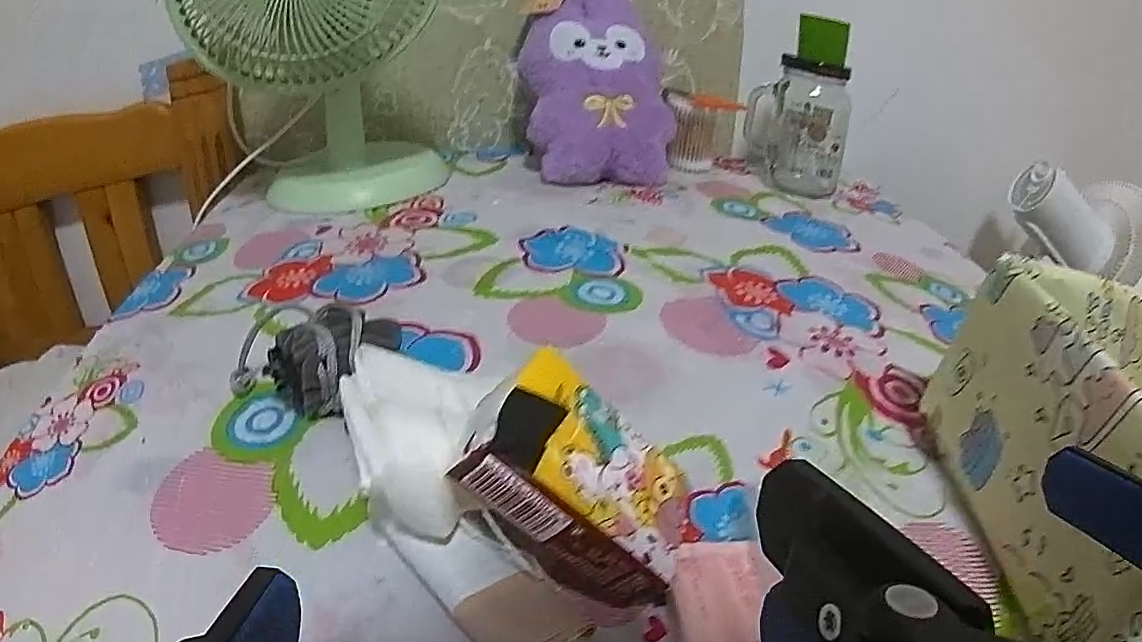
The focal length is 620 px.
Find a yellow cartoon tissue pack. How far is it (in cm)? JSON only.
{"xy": [572, 480], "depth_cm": 17.4}
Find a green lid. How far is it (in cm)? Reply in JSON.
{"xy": [822, 37], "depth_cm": 45.8}
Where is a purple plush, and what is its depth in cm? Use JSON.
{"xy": [589, 60], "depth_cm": 49.8}
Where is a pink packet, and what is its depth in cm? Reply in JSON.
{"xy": [717, 592], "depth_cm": 18.5}
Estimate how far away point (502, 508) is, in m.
0.176
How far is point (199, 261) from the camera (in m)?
0.415
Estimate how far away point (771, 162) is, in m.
0.555
